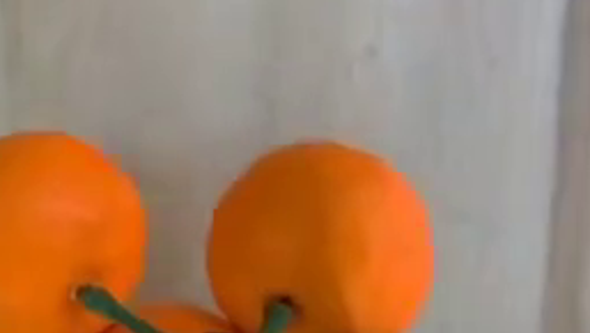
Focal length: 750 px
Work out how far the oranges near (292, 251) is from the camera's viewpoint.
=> It's 0.137 m away.
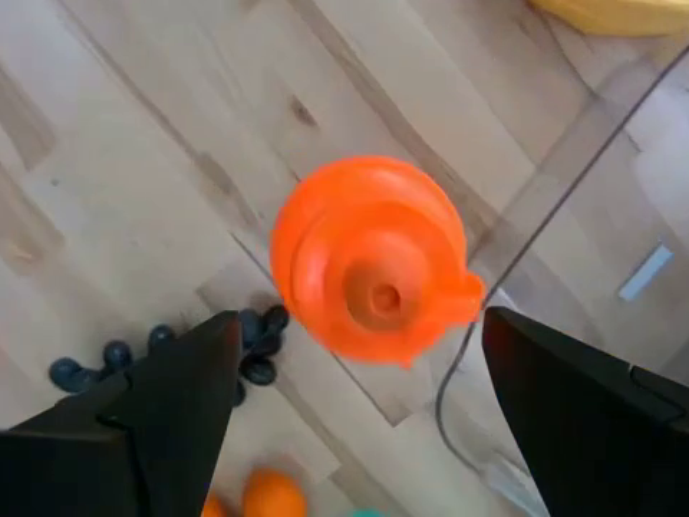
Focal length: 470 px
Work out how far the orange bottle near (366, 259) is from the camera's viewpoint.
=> It's 0.114 m away.
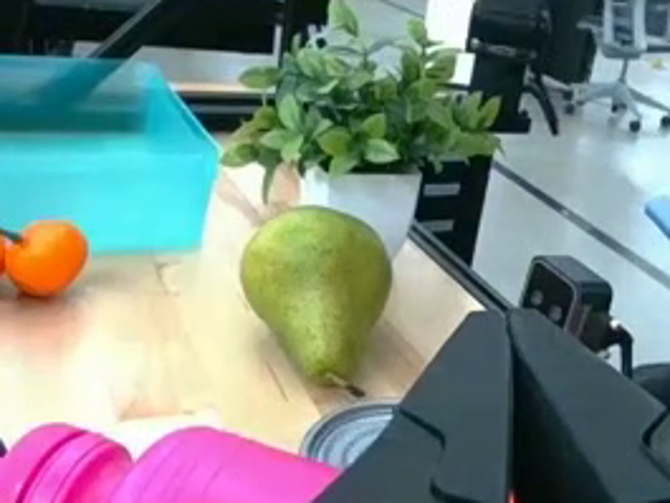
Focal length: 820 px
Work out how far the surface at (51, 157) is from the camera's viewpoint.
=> It's 0.485 m away.
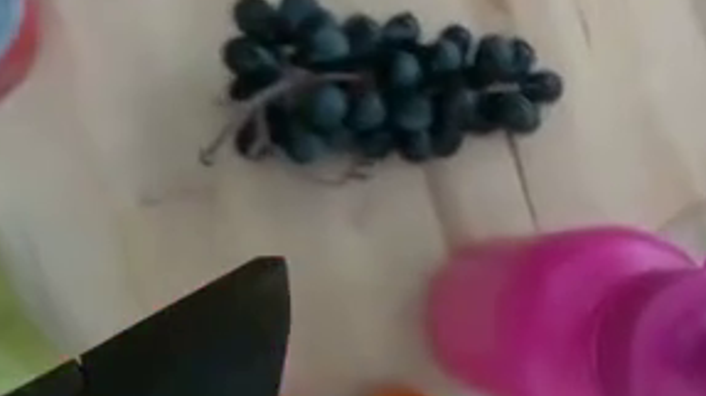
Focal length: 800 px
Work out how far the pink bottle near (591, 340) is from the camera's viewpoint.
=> It's 0.212 m away.
